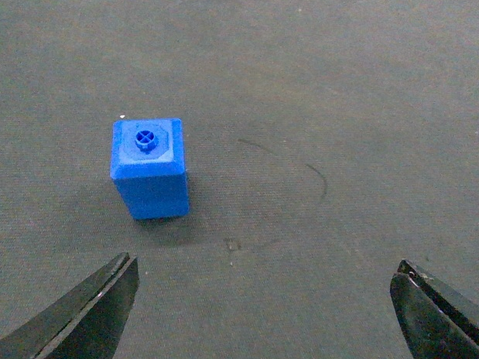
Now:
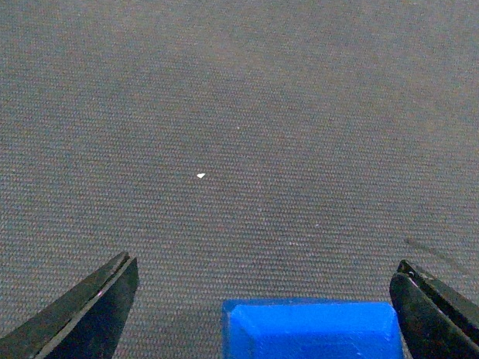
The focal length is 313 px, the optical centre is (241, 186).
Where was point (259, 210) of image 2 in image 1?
hidden
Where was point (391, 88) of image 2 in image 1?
[237, 68]
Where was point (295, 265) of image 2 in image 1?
hidden
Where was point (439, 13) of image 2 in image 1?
[271, 30]
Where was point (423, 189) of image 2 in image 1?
[250, 114]
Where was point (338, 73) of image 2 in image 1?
[207, 63]
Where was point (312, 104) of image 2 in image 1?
[190, 78]
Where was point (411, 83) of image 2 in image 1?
[250, 65]
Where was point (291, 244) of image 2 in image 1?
hidden
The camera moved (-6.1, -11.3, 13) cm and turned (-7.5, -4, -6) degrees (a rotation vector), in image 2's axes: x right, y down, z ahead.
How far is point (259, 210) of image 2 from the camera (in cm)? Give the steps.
Same point in image 1: hidden, so can't triangulate
Depth by eye ≈ 16.0 cm
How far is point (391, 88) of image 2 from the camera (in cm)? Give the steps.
Same point in image 1: (237, 68)
Lens distortion: small
With the camera's turn undone = (237, 68) rotated by (7.5, 4, 6) degrees = (275, 20)
Shift in x = 275 - 391 = -116 px
Pixels from centre = 275 - 241 = 34 px
Depth = (focal length · move right - pixels from centre · move ahead) / shift = (313 · (-6.1) - 34 · 13) / (-116) = (-1909.3 - 442) / (-116) = -2351.3 / (-116) = 20.3 cm
